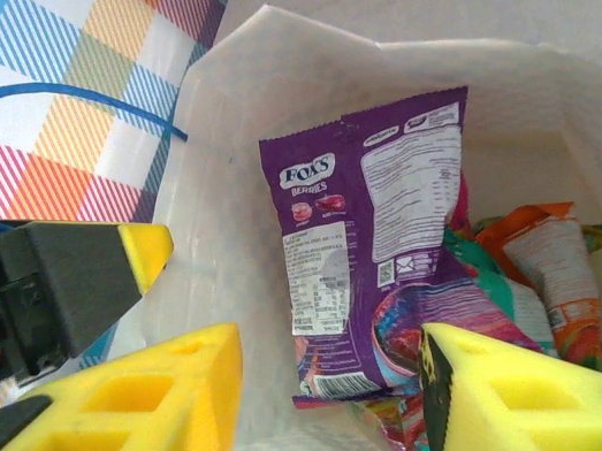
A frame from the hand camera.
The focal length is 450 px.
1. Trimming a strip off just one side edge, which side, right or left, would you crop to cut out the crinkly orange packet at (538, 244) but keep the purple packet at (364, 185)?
right
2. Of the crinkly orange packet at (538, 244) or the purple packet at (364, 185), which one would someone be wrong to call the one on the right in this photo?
the purple packet
